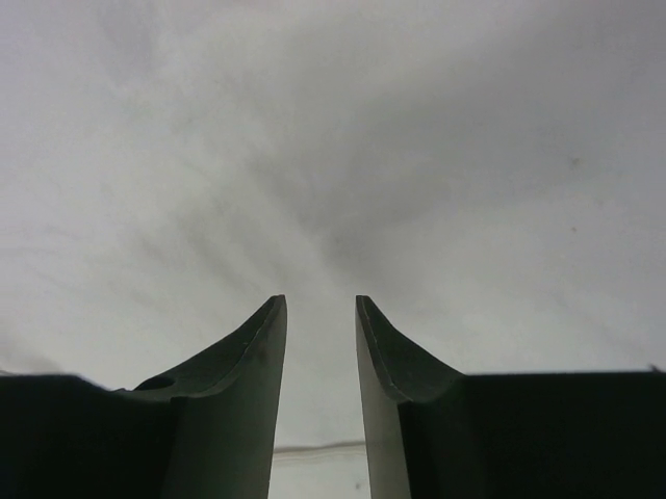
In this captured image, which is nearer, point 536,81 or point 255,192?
point 536,81

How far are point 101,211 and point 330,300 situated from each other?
0.121m

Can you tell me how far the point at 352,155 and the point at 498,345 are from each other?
119 mm

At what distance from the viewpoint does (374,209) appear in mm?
181

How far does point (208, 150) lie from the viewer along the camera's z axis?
17.9 cm

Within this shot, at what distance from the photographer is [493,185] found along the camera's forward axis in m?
0.170

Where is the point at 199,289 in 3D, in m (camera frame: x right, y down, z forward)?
(-0.071, 0.020, 0.211)

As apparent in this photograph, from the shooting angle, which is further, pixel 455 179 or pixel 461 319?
pixel 461 319

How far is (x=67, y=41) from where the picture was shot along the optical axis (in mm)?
168

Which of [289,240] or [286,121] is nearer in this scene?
[286,121]

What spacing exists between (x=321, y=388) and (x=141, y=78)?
0.579 feet

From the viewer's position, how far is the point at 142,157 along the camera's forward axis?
0.184 m

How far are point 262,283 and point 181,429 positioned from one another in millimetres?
157

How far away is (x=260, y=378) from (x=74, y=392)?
60 mm

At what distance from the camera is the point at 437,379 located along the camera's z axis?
7.6 cm

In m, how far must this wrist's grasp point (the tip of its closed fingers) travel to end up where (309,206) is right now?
0.053

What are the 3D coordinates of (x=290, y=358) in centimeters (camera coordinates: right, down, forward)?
(-2.4, 5.8, 22.2)

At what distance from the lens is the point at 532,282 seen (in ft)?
0.611

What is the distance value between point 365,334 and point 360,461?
0.587 feet

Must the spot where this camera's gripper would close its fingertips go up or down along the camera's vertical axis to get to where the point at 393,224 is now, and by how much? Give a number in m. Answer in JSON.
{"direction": "up", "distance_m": 0.032}

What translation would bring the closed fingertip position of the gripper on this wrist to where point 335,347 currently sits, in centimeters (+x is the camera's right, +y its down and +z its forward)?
(0.6, 3.1, 6.6)

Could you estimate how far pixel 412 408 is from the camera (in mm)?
43

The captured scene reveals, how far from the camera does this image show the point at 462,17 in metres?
0.147

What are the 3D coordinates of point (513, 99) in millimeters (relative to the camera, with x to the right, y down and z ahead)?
(68, -59, 155)

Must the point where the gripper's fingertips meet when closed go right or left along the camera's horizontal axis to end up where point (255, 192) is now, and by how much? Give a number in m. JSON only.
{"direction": "left", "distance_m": 0.030}
